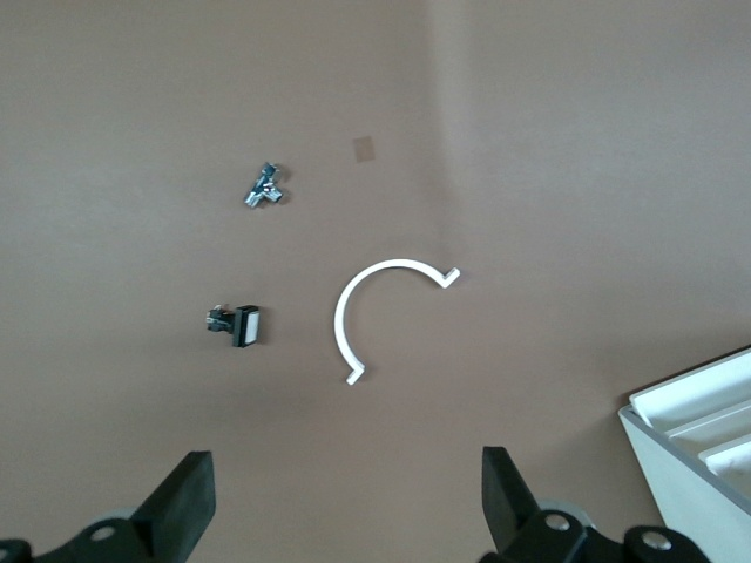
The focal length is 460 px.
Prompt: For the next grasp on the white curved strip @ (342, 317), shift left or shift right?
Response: left

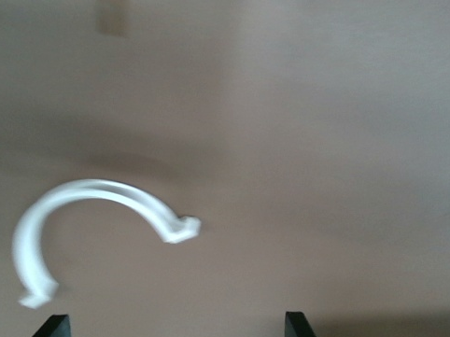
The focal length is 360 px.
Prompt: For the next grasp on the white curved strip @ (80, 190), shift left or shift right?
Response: left

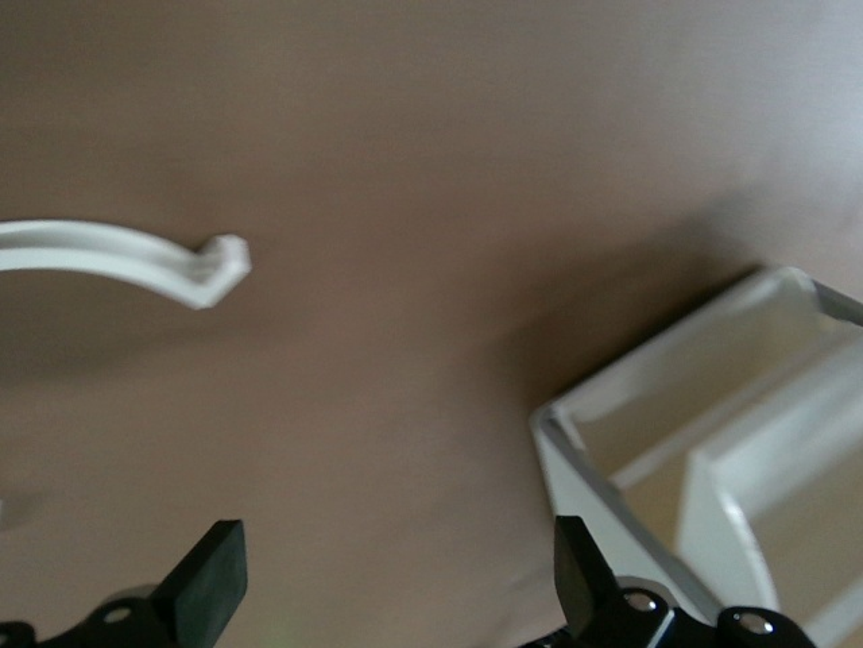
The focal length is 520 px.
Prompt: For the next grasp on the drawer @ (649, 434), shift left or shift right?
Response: right

